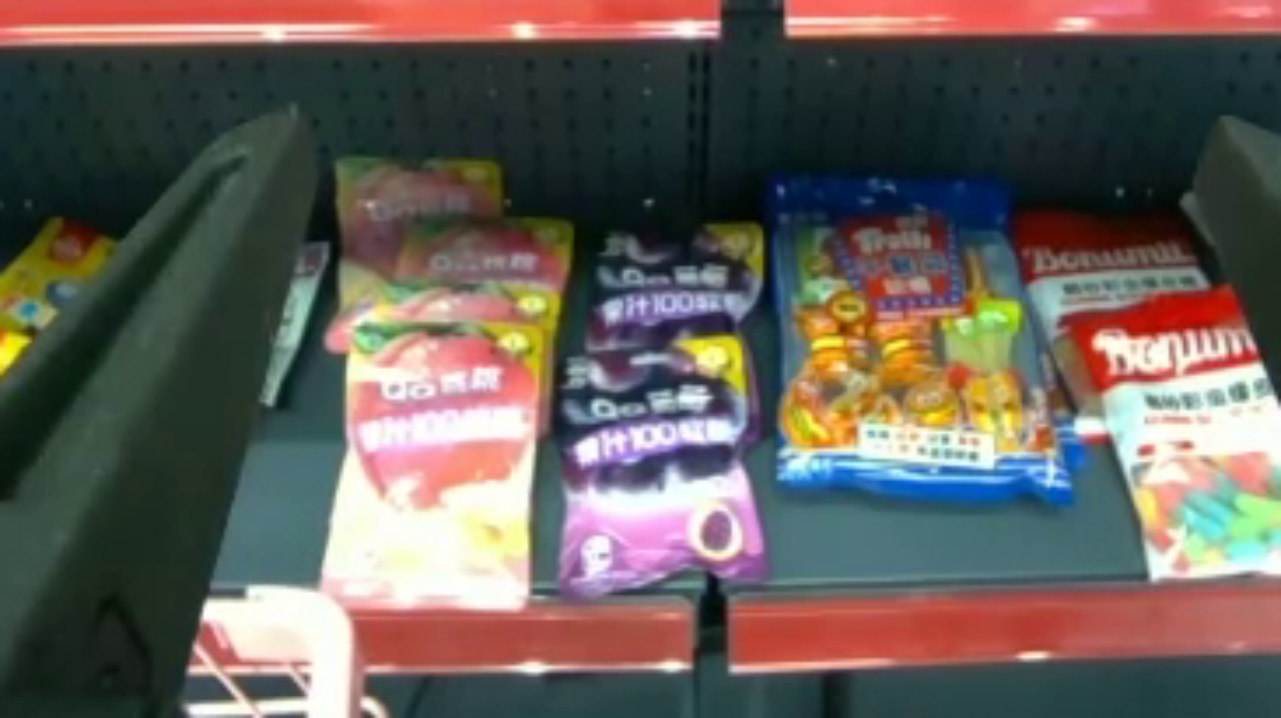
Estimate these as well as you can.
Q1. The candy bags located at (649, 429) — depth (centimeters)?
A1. 65.1

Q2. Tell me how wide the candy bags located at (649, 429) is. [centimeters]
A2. 11.4

